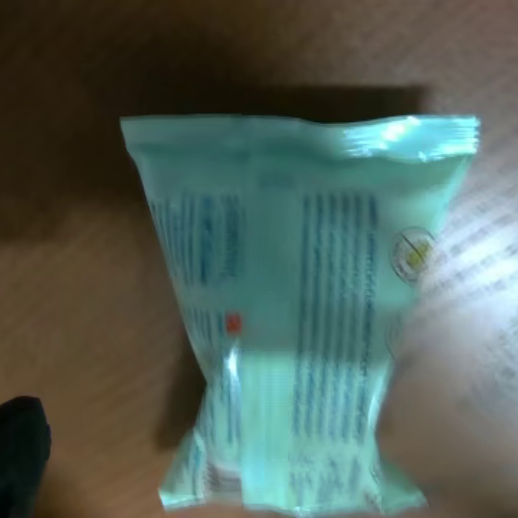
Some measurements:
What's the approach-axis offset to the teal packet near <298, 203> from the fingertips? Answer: 3.1 centimeters
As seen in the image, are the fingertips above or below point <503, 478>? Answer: Above
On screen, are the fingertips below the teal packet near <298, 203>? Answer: Yes
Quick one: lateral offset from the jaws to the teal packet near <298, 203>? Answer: Right: 0.8 centimeters
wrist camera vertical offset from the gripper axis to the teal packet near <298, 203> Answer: Up: 3.7 centimeters
